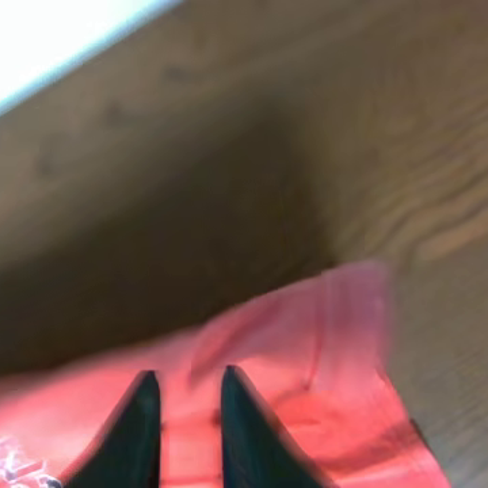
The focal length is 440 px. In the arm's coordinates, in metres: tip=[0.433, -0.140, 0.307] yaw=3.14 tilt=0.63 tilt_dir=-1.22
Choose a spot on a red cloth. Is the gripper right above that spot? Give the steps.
Red cloth: at (304, 336)
Going straight down, the gripper lands at: (273, 335)
Error right in the image ~ 0.027 m
Error up in the image ~ -0.001 m
Image right, in the arm's axes = (cos(yaw), sin(yaw)) = (cos(3.14), sin(3.14)) = (-1.000, 0.002)
Image up, in the arm's axes = (-sin(yaw), cos(yaw)) = (-0.002, -1.000)
Move = error right * image right + error up * image up = 0.027 * (-1.000, 0.002) + (-0.001) * (-0.002, -1.000) = (-0.027, 0.001) m
New position = tip + move = (0.433, -0.140) + (-0.027, 0.001) = (0.406, -0.139) m
Length of the move = sqrt((-0.027)**2 + 0.001**2) = 0.027 m
Lined up (within 0.02 m)? 0.027 >= 0.02, so no
